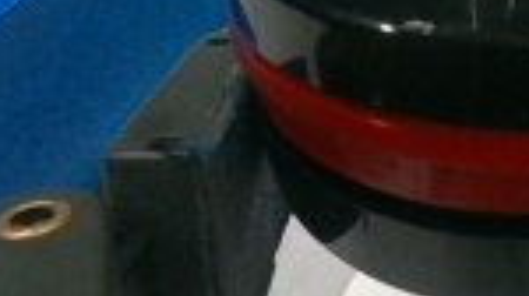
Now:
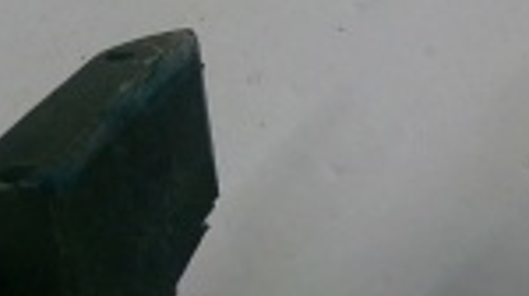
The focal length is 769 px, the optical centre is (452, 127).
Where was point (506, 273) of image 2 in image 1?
out of view
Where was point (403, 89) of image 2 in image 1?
out of view
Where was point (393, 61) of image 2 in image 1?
out of view
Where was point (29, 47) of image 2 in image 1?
out of view
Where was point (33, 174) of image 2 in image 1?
on the gripper
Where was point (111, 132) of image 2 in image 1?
on the gripper
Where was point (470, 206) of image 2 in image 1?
out of view
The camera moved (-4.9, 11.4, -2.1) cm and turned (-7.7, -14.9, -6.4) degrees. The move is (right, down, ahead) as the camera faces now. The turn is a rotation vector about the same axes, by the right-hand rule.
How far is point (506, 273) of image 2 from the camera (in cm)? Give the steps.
Match in image 1: out of view, so can't triangulate
Depth by eye ≈ 12.7 cm
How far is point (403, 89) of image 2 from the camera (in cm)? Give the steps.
Match in image 1: out of view, so can't triangulate
Depth by eye ≈ 15.1 cm
